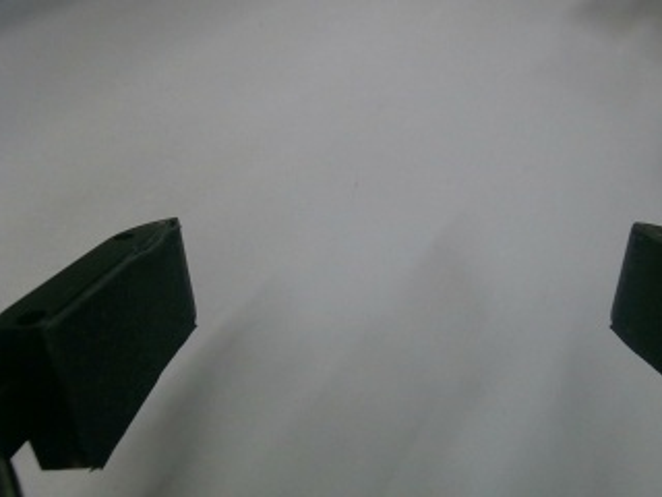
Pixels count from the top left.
The spot at pixel column 321, row 65 has a depth from the camera of 18.1 centimetres.
The spot at pixel column 555, row 421 sits 12.2 centimetres from the camera.
How much farther the spot at pixel column 499, row 232 is than the spot at pixel column 224, row 332 from the camera: 2.8 centimetres.
The spot at pixel column 92, row 417 sits 6.6 centimetres from the camera.
The spot at pixel column 458, row 220 lies at roughly 15.2 centimetres from the camera.
